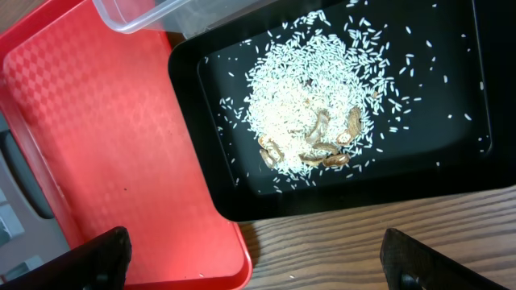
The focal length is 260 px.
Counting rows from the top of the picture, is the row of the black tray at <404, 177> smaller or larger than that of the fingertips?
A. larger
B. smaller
B
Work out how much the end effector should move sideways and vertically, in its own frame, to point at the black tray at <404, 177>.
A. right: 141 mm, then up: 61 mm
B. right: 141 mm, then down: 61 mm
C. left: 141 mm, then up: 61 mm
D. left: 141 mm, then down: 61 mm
B
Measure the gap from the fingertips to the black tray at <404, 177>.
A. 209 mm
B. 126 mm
A
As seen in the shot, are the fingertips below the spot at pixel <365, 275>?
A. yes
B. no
B
